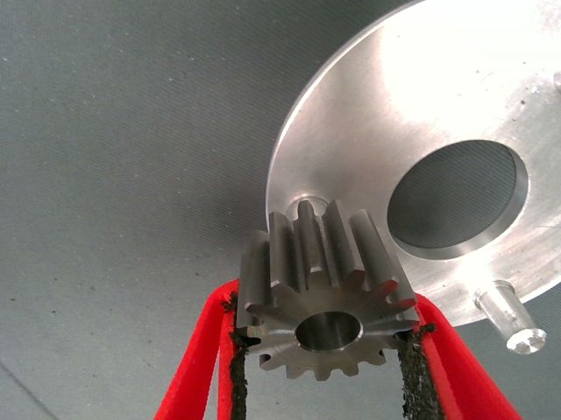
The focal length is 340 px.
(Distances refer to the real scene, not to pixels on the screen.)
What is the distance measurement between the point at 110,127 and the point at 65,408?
0.18 meters

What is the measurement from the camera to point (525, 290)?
14.7 centimetres

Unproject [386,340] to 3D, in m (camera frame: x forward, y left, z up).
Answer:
(0.079, -0.023, -0.030)

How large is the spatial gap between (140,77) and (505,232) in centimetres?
14.1

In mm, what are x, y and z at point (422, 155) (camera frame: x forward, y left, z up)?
(112, -45, 19)

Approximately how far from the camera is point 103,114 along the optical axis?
10.6cm

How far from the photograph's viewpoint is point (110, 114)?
0.11 meters

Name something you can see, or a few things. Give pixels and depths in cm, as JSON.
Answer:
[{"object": "disc", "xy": [377, 115], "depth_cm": 10.4}]

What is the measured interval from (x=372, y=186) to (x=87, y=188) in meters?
0.10

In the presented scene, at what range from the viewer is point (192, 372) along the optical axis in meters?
0.06

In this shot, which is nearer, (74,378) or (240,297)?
(240,297)

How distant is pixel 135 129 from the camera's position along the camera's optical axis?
11.0 centimetres

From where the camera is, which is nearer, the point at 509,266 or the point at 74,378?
the point at 509,266

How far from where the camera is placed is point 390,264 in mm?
71

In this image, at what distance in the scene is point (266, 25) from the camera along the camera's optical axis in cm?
9.6

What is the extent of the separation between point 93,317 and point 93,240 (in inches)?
1.81

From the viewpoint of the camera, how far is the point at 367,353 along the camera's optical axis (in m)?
0.08

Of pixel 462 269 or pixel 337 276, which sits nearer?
pixel 337 276
